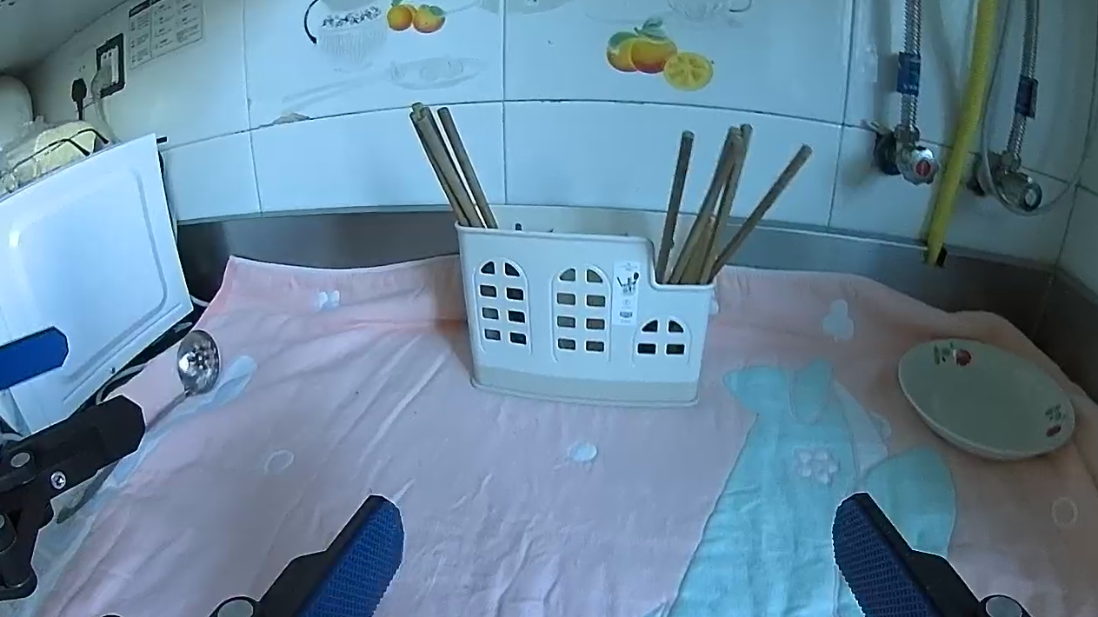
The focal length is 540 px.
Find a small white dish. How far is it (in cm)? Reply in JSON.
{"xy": [980, 396], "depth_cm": 42.6}
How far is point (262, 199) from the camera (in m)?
0.537
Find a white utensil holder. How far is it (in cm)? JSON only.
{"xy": [569, 318], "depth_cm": 39.9}
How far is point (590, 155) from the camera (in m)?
0.496
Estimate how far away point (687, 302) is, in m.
0.391
